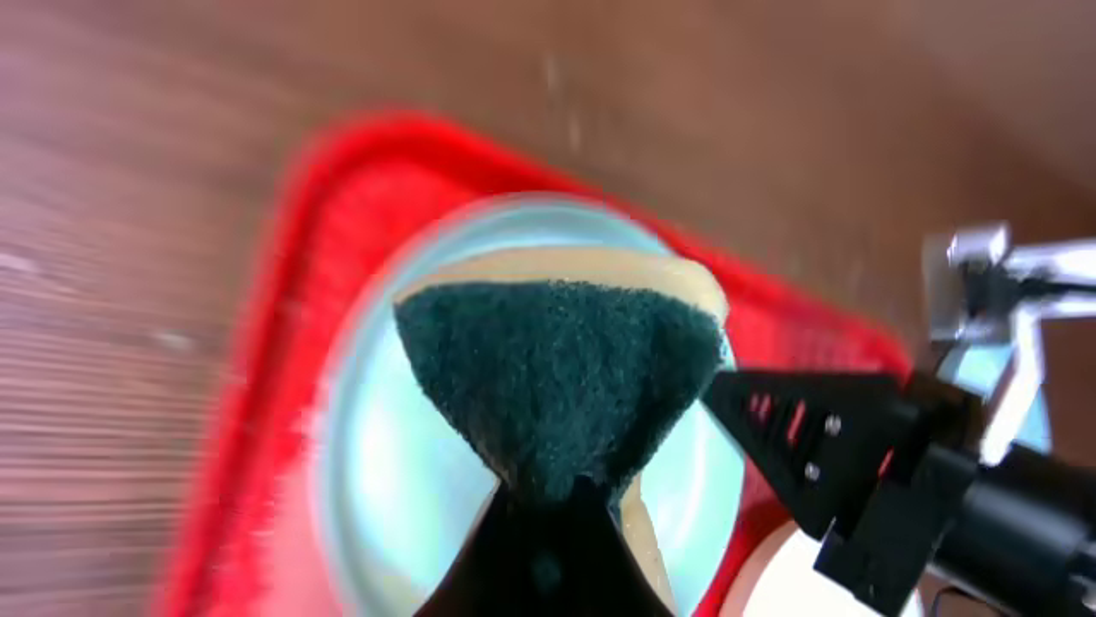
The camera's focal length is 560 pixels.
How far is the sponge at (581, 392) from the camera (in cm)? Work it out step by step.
Physical span ≈ 4.1 cm
Opposite edges: (427, 395), (701, 390)
Span in pixels = √((701 - 427)² + (395 - 390)²) = 274 px
Depth = focal length × physical span / span in pixels = 560 × 4.1 / 274 = 8.4 cm
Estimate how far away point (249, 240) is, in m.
0.193
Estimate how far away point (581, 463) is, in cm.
8.2
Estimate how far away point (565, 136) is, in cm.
27.4
